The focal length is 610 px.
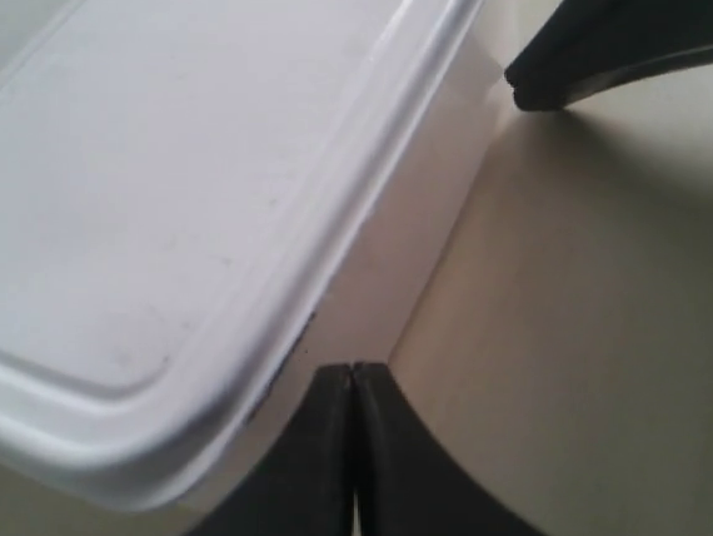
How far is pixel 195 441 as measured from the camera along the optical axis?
0.341 feet

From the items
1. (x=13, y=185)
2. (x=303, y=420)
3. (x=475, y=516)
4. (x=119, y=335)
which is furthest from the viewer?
(x=13, y=185)

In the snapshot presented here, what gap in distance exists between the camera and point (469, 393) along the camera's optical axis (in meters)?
0.16

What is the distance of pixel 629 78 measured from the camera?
0.16m

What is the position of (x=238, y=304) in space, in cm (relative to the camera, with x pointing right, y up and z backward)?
(-2.2, -0.7, -11.3)

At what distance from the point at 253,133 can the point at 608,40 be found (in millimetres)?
91

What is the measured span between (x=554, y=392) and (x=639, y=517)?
0.03 m

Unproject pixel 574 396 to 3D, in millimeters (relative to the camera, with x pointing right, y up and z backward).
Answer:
(52, -31, -150)

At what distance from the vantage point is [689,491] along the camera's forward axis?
0.437 feet

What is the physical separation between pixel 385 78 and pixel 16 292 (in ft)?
0.30

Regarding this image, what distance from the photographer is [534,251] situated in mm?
175

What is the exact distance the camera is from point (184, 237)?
0.13m

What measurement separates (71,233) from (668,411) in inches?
5.52

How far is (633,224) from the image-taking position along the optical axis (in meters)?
0.17

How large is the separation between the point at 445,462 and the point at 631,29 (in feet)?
0.39

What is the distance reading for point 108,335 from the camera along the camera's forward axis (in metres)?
0.12

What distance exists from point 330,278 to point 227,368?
0.083 ft

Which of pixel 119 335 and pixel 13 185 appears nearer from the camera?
pixel 119 335

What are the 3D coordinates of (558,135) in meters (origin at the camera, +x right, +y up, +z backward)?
(0.064, 0.042, -0.196)

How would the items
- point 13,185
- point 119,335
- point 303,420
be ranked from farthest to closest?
point 13,185 > point 119,335 > point 303,420

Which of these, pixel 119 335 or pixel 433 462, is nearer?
pixel 433 462

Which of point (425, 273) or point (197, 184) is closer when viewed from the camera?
point (197, 184)

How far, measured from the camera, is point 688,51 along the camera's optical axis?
0.14m
